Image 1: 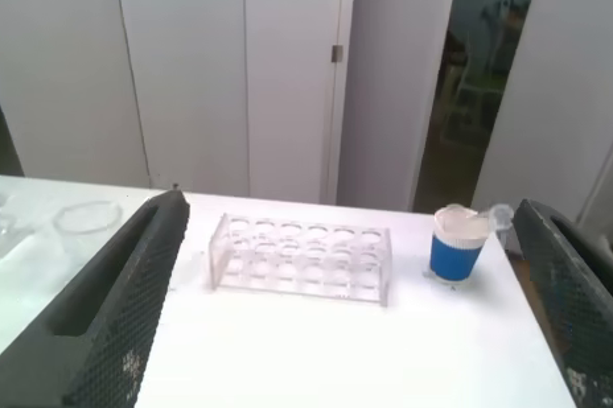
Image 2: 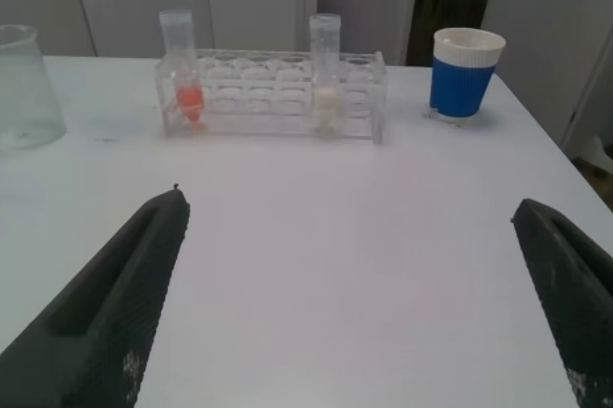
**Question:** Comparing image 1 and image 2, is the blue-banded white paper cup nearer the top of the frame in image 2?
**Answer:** yes

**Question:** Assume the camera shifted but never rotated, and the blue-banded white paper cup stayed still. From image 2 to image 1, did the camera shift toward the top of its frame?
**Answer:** yes

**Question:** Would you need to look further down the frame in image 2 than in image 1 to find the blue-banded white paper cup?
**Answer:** no

